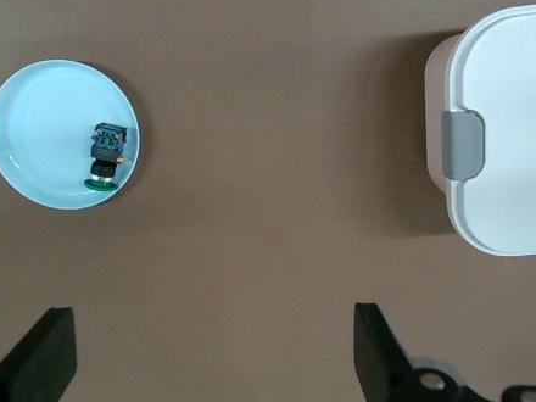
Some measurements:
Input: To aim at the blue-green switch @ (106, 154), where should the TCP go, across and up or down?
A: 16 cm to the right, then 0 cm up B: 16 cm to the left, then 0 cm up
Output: B
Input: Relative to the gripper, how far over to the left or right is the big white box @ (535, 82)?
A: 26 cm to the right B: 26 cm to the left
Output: A
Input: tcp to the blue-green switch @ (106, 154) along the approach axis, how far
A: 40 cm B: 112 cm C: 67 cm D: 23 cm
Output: A
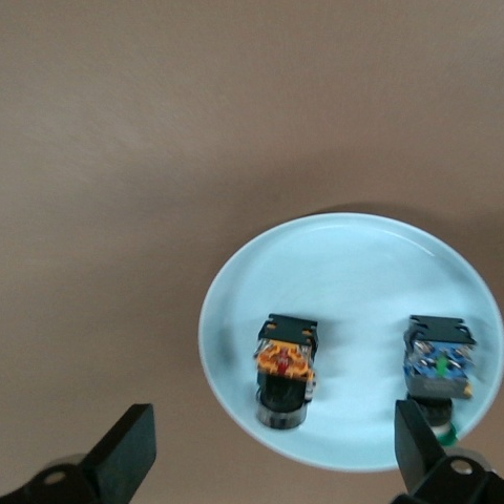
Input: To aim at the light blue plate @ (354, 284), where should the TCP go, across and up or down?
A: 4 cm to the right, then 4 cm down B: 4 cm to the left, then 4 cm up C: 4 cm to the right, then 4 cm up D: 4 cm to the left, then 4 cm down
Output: C
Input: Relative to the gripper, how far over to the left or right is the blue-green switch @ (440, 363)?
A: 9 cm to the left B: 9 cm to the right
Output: B
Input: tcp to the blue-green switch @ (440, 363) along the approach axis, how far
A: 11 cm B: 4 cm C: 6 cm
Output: C
